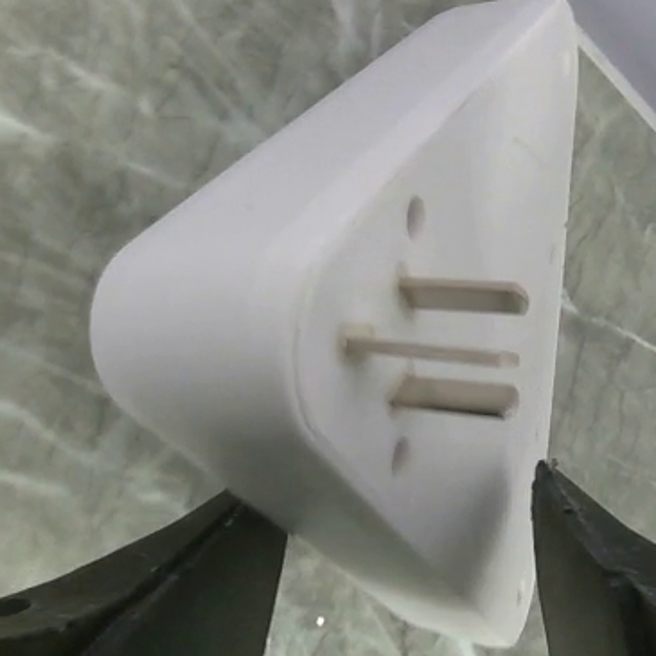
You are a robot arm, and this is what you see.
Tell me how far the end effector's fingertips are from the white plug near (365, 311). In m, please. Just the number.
0.059

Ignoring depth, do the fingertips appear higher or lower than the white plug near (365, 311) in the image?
lower

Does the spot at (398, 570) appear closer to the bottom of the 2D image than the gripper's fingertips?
yes

